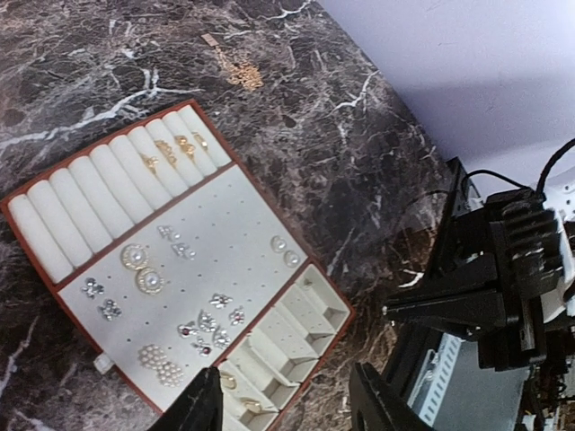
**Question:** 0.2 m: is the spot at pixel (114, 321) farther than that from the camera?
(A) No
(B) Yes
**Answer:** A

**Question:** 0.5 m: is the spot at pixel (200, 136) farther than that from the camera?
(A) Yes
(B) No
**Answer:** B

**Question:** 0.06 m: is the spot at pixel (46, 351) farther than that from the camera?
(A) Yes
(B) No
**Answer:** A

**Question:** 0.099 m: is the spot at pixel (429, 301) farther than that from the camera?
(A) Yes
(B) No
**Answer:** A

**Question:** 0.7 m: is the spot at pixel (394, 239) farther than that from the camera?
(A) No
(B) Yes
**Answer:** A

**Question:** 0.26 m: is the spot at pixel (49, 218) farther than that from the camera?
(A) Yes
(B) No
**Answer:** B

